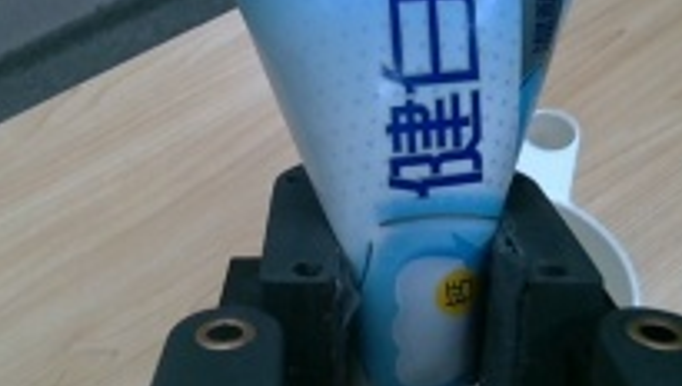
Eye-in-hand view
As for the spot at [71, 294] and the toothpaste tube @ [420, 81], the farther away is the spot at [71, 294].
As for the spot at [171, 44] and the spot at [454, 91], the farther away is the spot at [171, 44].
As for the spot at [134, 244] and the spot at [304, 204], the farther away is the spot at [134, 244].
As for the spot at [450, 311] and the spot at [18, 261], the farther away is the spot at [18, 261].
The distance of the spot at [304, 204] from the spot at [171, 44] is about 0.40 m.
